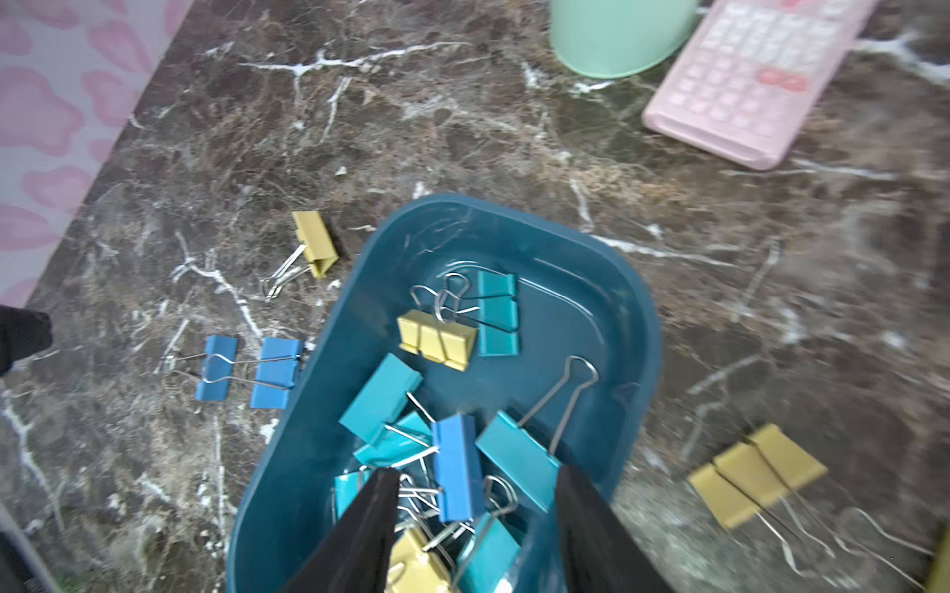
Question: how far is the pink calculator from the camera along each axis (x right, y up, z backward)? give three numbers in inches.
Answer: (6.7, 5.0, -8.1)

